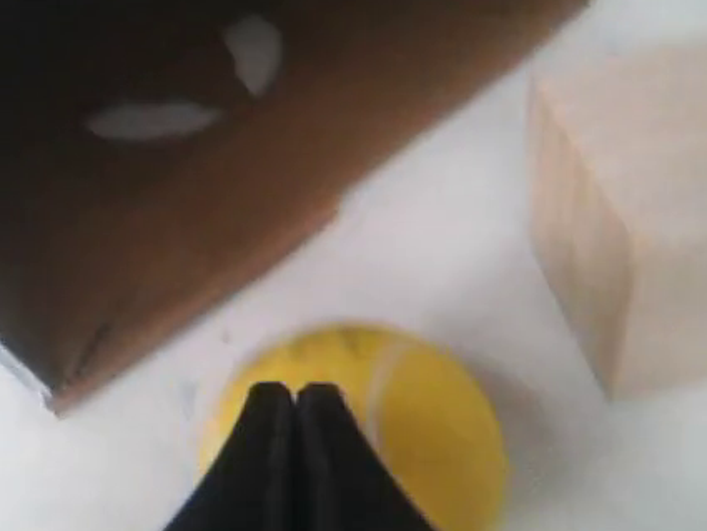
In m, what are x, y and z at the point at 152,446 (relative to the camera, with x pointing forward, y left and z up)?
(0.209, 0.051, -0.046)

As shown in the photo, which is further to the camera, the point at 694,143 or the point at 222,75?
the point at 222,75

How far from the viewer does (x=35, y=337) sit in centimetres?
22.0

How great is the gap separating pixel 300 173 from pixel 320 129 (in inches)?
0.88

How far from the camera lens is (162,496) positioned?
0.199 metres

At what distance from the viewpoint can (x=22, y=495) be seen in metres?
0.204

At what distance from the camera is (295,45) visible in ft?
1.023

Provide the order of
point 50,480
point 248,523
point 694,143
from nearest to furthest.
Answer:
point 248,523 → point 694,143 → point 50,480

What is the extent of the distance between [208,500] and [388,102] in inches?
8.40

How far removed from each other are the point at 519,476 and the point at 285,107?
0.507 ft

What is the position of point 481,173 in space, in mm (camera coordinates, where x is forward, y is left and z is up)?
(256, -39, 28)

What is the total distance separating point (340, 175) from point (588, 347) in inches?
3.76

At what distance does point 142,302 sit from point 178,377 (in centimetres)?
2.8

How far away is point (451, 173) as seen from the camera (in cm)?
25.8

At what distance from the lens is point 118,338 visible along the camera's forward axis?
0.228 meters

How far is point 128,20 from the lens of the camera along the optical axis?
0.346 meters

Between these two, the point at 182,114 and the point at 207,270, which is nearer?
the point at 207,270

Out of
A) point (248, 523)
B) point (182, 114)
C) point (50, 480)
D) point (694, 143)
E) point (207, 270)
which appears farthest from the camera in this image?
point (182, 114)

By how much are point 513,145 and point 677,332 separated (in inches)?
3.97

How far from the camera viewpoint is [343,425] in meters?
0.102

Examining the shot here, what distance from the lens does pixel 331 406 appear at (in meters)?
0.107

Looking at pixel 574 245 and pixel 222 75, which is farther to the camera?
pixel 222 75

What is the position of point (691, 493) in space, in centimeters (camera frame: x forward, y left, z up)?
(18.3, -7.0, -4.8)
